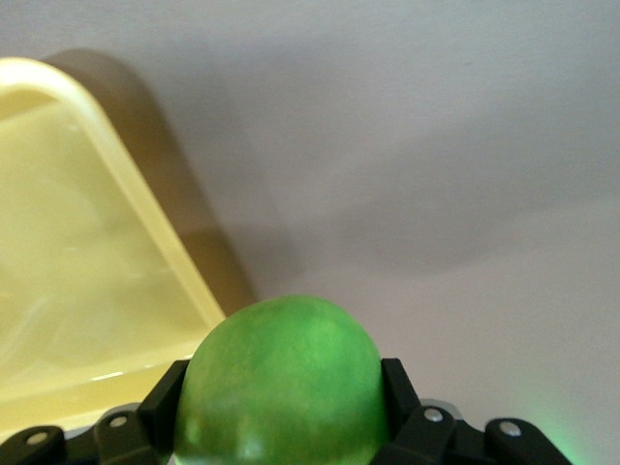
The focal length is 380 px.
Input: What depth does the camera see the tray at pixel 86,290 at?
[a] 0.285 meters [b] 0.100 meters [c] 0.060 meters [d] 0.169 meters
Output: [a]
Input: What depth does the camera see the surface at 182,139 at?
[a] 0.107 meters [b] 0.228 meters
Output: [b]
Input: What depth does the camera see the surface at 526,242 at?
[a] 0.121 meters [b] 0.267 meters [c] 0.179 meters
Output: [b]
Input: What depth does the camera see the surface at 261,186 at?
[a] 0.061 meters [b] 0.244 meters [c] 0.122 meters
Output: [b]
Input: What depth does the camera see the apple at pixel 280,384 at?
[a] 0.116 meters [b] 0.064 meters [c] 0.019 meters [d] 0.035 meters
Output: [a]
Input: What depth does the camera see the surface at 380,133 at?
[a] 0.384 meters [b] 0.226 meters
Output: [b]
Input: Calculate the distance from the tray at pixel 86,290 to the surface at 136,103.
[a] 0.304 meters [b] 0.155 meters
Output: [b]
